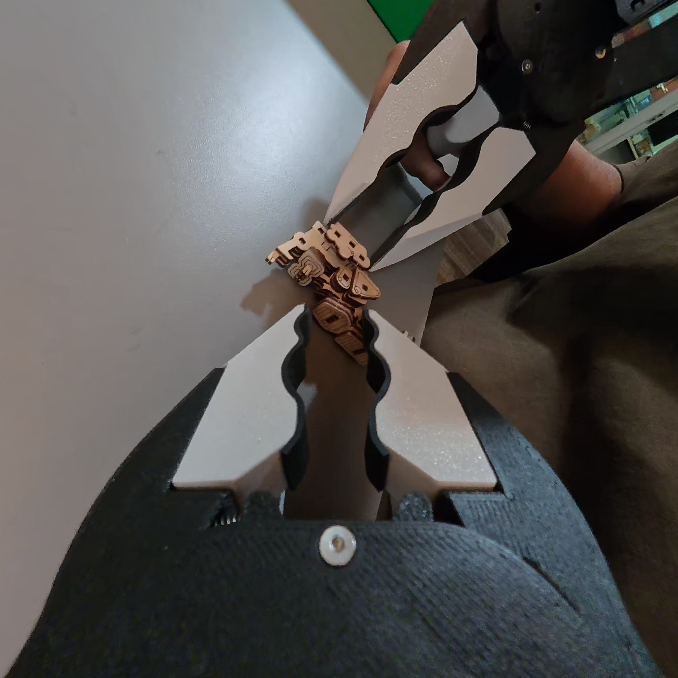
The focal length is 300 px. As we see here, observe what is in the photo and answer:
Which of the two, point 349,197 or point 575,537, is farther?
point 349,197

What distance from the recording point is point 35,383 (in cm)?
9.3

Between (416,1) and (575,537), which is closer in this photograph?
(575,537)

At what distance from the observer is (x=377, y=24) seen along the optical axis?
0.988 ft

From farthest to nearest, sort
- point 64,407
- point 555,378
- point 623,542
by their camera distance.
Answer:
point 555,378 > point 623,542 > point 64,407

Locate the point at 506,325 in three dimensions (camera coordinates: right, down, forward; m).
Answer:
(0.130, -0.011, 0.233)

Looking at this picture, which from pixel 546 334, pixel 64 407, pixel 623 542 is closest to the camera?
pixel 64 407

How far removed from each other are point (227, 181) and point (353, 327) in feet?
0.316

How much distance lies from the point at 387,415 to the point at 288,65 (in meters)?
0.242

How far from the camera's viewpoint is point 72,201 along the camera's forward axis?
0.111 meters

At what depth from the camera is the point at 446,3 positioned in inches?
5.09

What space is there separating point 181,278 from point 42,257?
4.2cm

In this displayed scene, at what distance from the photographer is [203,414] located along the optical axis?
0.079 m

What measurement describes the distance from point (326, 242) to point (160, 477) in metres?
0.116

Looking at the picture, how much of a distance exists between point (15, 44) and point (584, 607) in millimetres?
227

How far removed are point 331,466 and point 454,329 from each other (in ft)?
0.467

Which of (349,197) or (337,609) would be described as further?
(349,197)

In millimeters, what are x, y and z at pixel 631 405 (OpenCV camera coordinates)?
(152, 35, 155)

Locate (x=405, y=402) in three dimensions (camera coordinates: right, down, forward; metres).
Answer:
(0.018, 0.017, 0.083)

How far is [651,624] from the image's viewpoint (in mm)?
115

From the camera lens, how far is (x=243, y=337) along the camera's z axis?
0.447 feet

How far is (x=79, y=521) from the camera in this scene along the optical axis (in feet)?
0.297

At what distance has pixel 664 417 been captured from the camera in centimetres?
14.4
